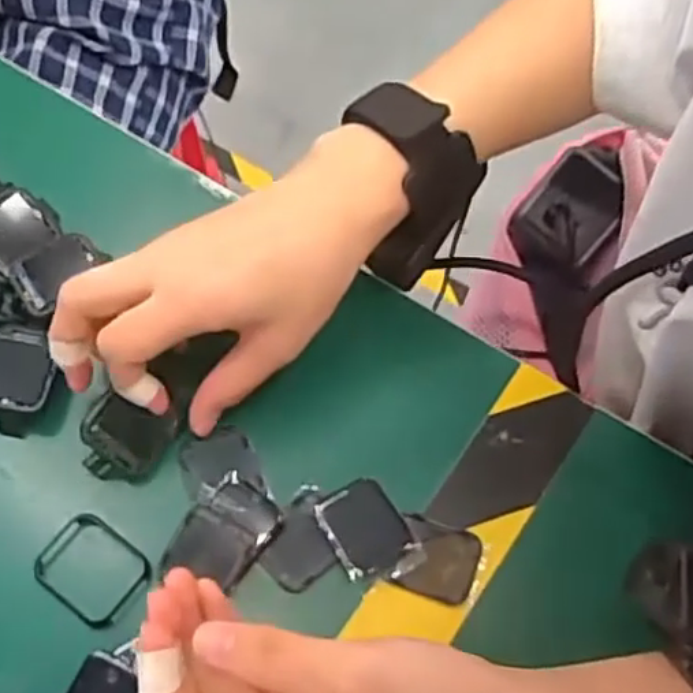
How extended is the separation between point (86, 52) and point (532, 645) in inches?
23.50

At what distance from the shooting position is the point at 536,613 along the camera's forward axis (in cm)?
33.4

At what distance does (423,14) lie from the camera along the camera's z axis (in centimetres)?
155.2

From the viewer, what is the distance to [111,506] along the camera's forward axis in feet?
1.166

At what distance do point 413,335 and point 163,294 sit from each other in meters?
0.134

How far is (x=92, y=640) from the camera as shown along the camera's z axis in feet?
1.054

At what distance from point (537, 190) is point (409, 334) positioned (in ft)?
0.417

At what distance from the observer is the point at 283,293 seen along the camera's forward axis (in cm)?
33.5

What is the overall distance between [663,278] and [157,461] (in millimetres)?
233

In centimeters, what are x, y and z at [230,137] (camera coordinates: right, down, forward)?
(-19.6, -33.3, 138.8)

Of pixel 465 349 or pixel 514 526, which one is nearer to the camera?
pixel 514 526

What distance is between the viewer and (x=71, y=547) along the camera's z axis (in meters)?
0.343

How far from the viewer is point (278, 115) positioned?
4.715 feet

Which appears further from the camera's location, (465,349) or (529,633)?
(465,349)

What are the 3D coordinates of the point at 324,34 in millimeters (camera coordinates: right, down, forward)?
(-46, -529, 1510)

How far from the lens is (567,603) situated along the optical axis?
33.6 centimetres

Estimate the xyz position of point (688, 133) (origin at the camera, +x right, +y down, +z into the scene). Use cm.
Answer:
(11.8, -7.2, 31.3)

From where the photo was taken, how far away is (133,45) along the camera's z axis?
72.4 centimetres

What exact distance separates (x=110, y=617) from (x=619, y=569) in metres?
0.213

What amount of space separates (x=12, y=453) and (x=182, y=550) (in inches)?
3.79
